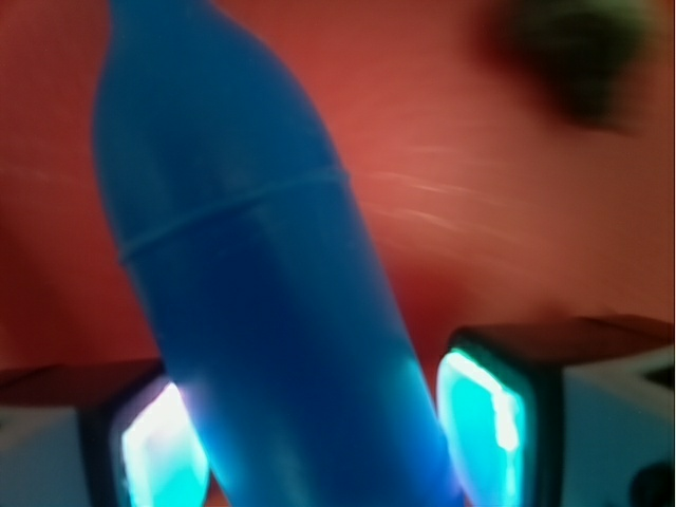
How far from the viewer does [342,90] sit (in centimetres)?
10.3

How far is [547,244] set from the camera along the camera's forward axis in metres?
0.113

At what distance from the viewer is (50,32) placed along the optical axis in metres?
0.094

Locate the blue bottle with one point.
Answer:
[248,276]

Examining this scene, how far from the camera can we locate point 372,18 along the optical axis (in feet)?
0.324

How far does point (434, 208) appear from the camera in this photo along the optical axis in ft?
0.359

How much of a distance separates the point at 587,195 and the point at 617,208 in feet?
0.043

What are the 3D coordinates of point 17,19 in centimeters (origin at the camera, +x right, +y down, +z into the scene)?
(-9.5, -7.5, 9.3)

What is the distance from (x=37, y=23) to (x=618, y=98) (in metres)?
0.189

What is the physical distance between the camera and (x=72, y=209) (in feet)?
0.335

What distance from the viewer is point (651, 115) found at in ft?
0.357

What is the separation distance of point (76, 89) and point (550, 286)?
16.4 cm

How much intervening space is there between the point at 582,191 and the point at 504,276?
3.9 centimetres

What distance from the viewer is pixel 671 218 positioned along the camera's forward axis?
0.114 meters

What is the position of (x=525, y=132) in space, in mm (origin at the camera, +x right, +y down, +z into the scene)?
(65, -40, 107)
